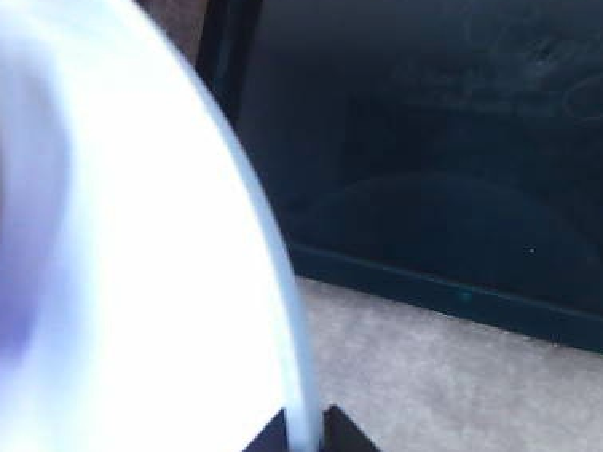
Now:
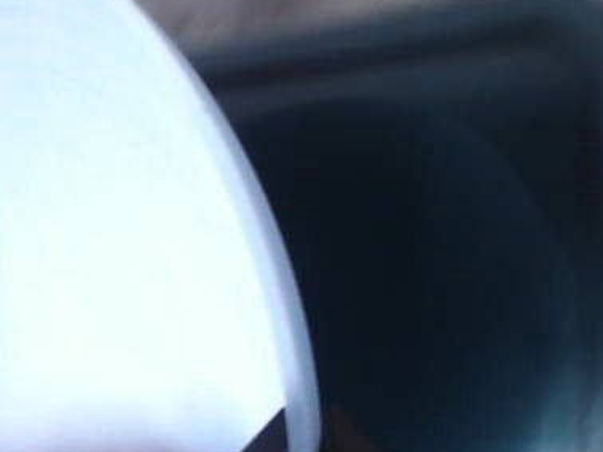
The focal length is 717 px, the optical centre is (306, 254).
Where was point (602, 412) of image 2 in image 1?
out of view
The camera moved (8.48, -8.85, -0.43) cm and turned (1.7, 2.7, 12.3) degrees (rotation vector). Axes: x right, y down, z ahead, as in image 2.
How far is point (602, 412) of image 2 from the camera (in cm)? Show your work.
Match in image 1: out of view, so can't triangulate
Depth ≈ 16.4 cm
